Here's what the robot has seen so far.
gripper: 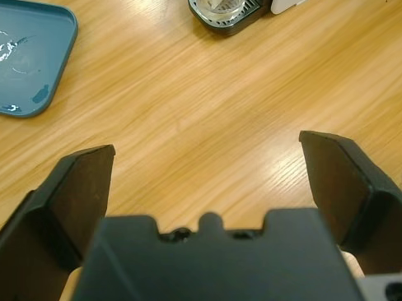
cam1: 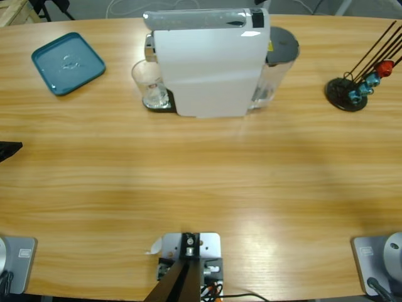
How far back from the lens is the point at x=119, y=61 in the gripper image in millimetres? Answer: Roughly 346 mm.
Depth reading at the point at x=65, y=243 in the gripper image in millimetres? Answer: Roughly 81 mm.
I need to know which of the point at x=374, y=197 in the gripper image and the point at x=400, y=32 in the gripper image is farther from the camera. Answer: The point at x=400, y=32 in the gripper image.
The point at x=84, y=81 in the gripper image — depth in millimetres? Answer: Roughly 338 mm.
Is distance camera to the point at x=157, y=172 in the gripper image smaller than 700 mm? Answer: Yes.
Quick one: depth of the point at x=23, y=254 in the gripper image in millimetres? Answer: Roughly 67 mm.
